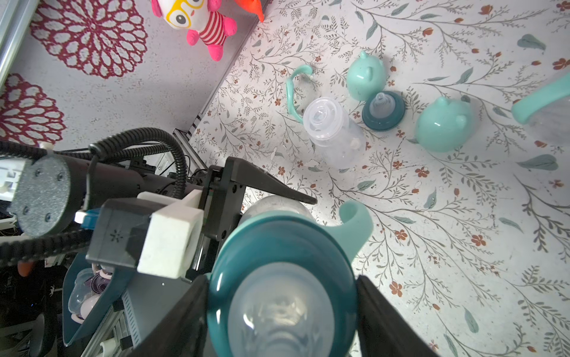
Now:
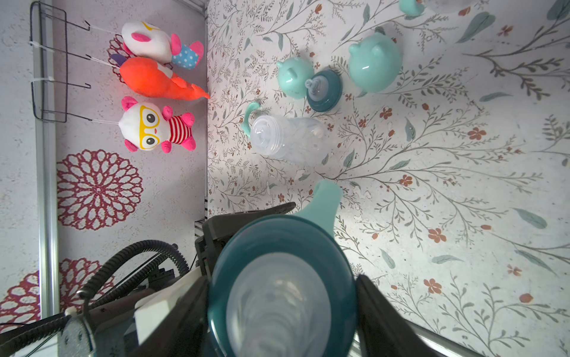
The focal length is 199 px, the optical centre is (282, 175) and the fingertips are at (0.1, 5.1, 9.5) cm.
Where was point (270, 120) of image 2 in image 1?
[337, 109]
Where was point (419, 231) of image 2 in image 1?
[384, 277]
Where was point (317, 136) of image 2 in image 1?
[352, 146]
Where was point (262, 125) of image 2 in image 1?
[328, 108]
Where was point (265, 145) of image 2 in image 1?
[318, 128]
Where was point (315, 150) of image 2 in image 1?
[340, 156]
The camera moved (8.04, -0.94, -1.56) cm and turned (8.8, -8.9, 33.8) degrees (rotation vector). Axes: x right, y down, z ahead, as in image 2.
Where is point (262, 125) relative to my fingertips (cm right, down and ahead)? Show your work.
Same point in image 1: (328, 108)
Lens distortion: small
With the camera's turn undone = (328, 108) rotated by (-8.8, 8.9, -33.8) degrees = (321, 115)
Parallax in x = 321 - 262 = 59 px
Pixels from centre = 321 - 282 = 39 px
Depth = (focal length * move right - pixels from centre * move ahead) / parallax = (199 * 8.04 - 39 * (-1.56)) / 59 = (1599.96 - (-60.84)) / 59 = 1660.8 / 59 = 28.1 cm
Right of the camera: about -2.8 cm
Down from the camera: about -6.5 cm
From the fingertips = (right, down, depth) - fingertips = (-2.8, -6.5, 28.1) - (0.1, 5.1, 9.5) = (-2.9, -11.6, 18.6) cm
Between the fingers? no
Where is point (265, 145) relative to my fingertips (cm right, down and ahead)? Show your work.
Same point in image 1: (318, 128)
Lens distortion: small
With the camera's turn undone = (318, 128) rotated by (-8.8, 8.9, -33.8) degrees = (324, 136)
Parallax in x = 324 - 265 = 59 px
Pixels from centre = 324 - 282 = 42 px
Depth = (focal length * move right - pixels from centre * move ahead) / parallax = (199 * 8.04 - 42 * (-1.56)) / 59 = (1599.96 - (-65.52)) / 59 = 1665.48 / 59 = 28.2 cm
Right of the camera: about -2.4 cm
Down from the camera: about -3.9 cm
From the fingertips = (right, down, depth) - fingertips = (-2.4, -3.9, 28.2) - (0.1, 5.1, 9.5) = (-2.5, -9.0, 18.7) cm
Between the fingers? no
